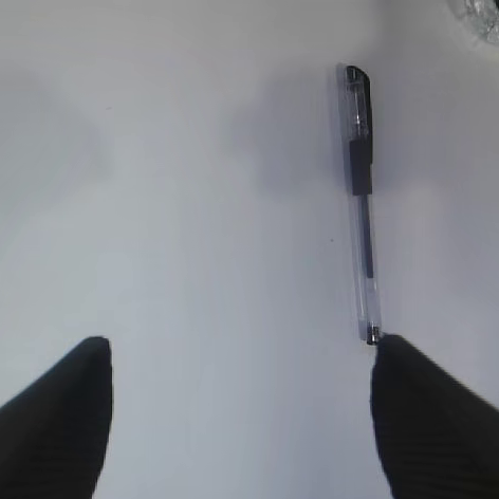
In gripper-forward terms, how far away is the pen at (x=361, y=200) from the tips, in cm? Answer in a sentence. Along the tool axis, the pen at (x=361, y=200) sits beyond the tool tip by 17.3 cm.
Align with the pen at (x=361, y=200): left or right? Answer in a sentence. The lateral correction needed for the pen at (x=361, y=200) is to the right.
